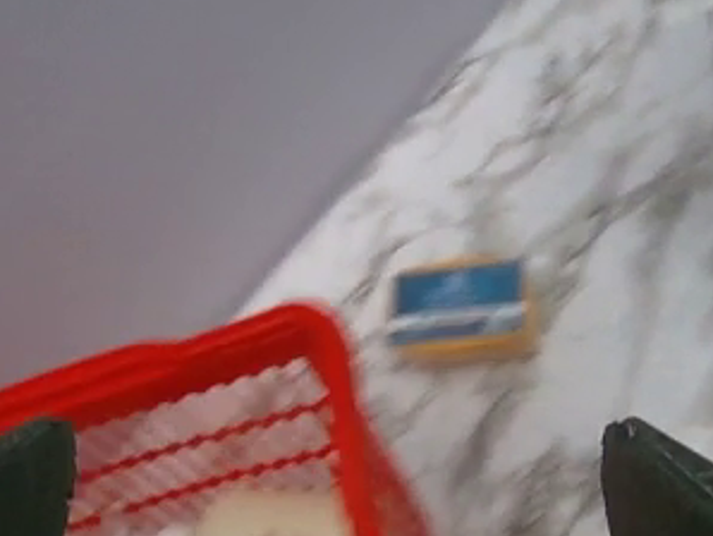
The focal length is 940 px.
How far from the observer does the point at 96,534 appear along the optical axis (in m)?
0.594

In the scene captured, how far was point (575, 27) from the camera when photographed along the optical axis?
32.26 inches

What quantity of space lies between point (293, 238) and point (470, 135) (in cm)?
17.4

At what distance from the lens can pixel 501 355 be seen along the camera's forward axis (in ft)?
2.222

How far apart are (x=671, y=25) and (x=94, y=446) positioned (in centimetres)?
56.6

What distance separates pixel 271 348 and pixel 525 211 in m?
0.327

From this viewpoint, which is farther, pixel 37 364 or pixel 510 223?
pixel 510 223

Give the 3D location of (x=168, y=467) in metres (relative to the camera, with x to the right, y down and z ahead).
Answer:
(-0.118, 0.126, 0.587)

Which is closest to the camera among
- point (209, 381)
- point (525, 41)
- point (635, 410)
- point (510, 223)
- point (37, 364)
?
point (209, 381)

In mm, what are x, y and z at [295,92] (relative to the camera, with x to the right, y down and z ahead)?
(-47, -136, 740)

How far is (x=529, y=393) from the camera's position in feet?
2.172

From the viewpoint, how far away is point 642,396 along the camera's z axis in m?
0.630

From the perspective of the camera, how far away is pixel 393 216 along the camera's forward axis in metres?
0.790

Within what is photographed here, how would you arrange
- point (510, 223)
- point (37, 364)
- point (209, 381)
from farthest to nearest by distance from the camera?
point (510, 223) > point (37, 364) > point (209, 381)

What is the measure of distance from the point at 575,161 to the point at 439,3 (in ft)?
0.607

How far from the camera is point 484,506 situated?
633 millimetres

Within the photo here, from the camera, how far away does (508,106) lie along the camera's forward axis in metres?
0.803

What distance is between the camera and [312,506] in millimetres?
543

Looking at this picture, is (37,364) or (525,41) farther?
(525,41)

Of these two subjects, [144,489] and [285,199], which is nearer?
[144,489]

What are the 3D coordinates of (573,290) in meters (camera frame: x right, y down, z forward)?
(0.160, 0.017, 0.690)

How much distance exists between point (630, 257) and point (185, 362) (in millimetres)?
358

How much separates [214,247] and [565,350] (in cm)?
28.7
